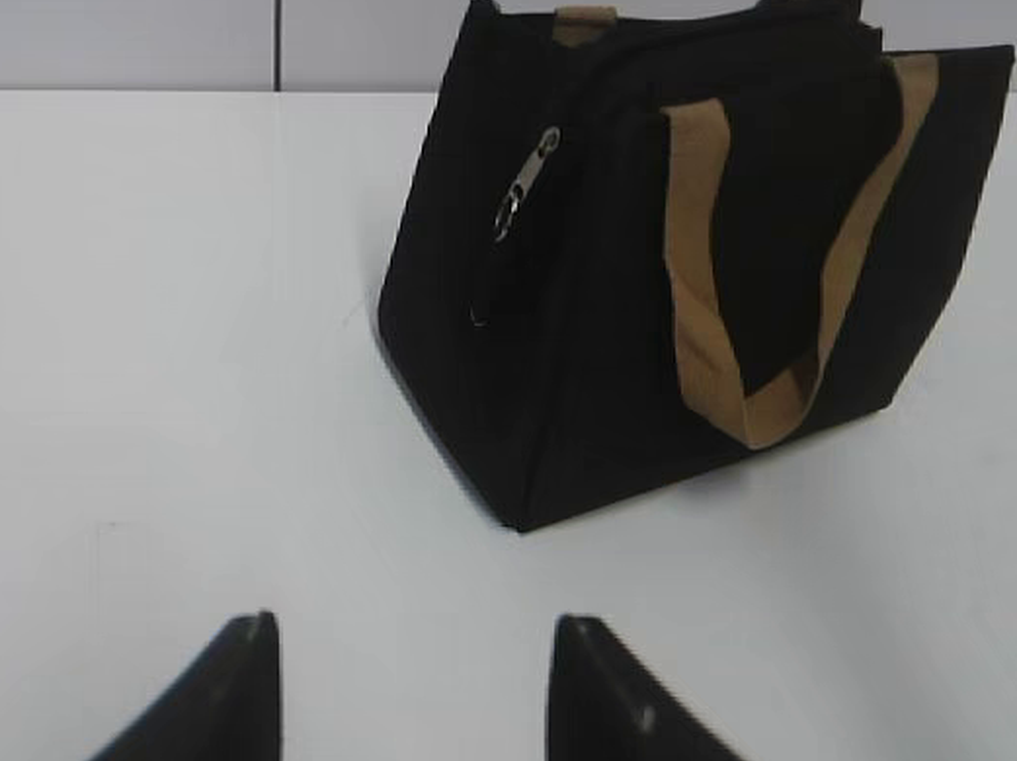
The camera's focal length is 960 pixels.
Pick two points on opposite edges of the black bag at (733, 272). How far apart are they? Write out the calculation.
Physical size ≈ 24.2 cm
Opposite edges: (412, 181), (931, 329)
Size in pixels = √((931 - 412)² + (329 - 181)²) = 540 px
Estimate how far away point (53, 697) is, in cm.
36.8
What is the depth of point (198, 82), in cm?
63.6
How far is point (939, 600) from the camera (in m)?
0.419
